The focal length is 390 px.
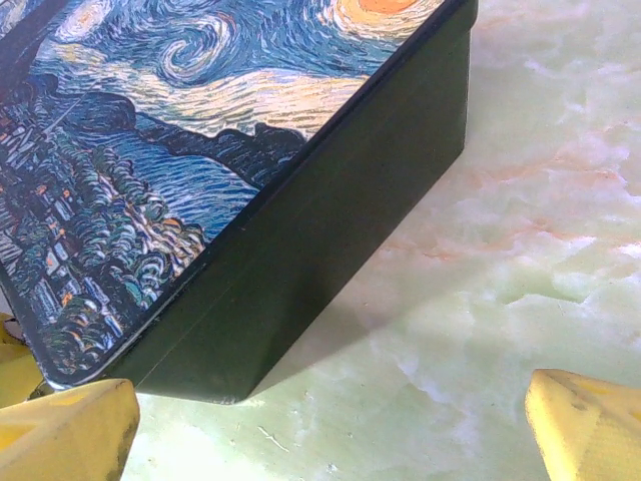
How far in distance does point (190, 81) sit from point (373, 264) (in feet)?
0.348

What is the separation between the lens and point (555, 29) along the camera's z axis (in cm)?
21.2

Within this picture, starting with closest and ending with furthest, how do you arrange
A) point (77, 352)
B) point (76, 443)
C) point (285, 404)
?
point (76, 443) < point (77, 352) < point (285, 404)

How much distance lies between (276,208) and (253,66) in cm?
5.6

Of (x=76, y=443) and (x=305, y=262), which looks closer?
(x=76, y=443)

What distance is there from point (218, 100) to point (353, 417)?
12.8 cm

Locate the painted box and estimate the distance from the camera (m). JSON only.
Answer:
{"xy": [201, 149], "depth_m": 0.118}

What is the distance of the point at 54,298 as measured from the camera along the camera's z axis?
0.105 m

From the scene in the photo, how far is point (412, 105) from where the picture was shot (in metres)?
0.136

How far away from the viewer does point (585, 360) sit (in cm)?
14.1

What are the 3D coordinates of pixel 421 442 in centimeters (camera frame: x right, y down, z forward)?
(3.6, 7.5, 14.4)

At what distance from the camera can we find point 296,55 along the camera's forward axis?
0.127 meters

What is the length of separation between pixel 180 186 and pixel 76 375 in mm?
55

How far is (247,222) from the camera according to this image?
101mm

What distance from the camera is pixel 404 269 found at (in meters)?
0.176

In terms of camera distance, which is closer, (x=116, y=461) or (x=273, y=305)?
(x=116, y=461)

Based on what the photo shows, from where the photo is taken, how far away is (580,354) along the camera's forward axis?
142mm

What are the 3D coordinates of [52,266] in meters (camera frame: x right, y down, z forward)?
(-0.078, 0.007, 0.111)
